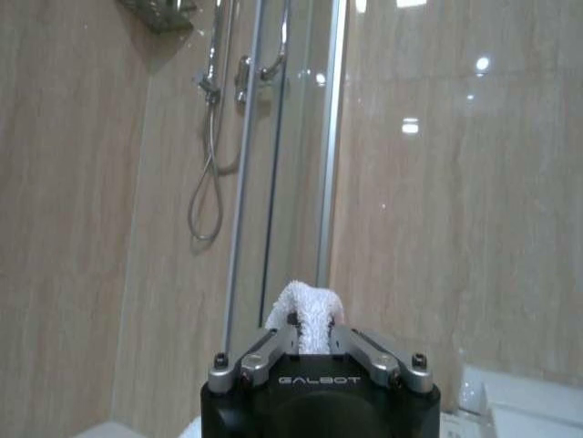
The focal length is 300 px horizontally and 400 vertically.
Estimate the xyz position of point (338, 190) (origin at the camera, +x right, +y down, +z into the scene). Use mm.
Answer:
(122, -79, 896)

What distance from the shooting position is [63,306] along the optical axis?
0.95 meters

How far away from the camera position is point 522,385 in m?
0.58

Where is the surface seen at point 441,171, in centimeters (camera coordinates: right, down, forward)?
(38.5, -10.9, 79.7)

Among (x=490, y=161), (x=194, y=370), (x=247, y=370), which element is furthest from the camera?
(x=194, y=370)

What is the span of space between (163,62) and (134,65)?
4.18 inches

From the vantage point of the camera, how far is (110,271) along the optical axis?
1.09 meters

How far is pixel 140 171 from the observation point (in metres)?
1.16

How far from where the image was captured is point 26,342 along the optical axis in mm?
859

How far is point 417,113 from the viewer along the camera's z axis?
2.715ft

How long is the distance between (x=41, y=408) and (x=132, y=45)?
37.95 inches

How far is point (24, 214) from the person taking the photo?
83.2 centimetres

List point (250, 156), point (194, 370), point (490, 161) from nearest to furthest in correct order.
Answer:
point (250, 156) → point (490, 161) → point (194, 370)

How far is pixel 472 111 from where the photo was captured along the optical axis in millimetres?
777

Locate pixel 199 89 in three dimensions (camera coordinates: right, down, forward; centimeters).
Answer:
(-36.4, -37.7, 109.3)

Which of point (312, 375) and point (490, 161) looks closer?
point (312, 375)

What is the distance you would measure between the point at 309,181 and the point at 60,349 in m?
0.91

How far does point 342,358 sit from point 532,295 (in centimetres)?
76.4

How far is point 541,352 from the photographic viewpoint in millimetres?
689

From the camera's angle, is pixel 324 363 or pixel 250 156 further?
pixel 250 156

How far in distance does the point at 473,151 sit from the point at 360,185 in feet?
0.97

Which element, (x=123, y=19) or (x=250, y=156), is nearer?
(x=250, y=156)

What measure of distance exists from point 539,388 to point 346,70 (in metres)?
0.75
